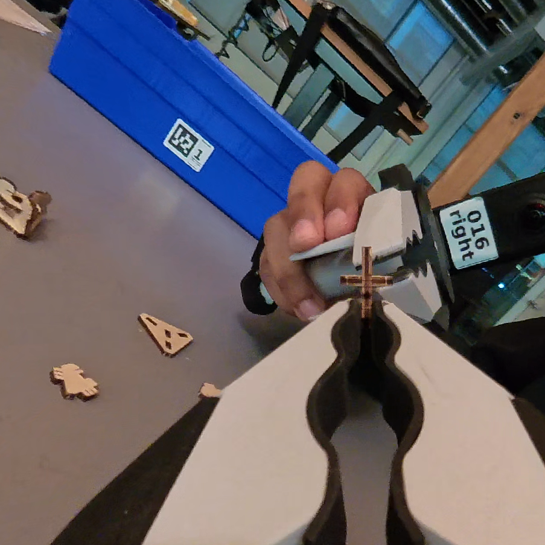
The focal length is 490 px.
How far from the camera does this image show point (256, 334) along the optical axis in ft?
1.120

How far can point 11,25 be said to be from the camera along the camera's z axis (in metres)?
0.591

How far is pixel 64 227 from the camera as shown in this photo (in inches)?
11.97

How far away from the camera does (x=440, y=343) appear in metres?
0.106

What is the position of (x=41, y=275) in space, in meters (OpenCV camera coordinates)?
(-0.101, 0.006, 0.253)

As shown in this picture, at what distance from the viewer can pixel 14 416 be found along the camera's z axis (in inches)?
6.89

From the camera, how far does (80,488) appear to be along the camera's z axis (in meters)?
0.163

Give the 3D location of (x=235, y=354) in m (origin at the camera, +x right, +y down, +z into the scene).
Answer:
(-0.020, 0.053, 0.301)

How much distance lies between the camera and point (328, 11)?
161.7 centimetres

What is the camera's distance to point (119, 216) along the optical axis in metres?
0.366

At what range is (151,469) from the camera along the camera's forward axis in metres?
0.081
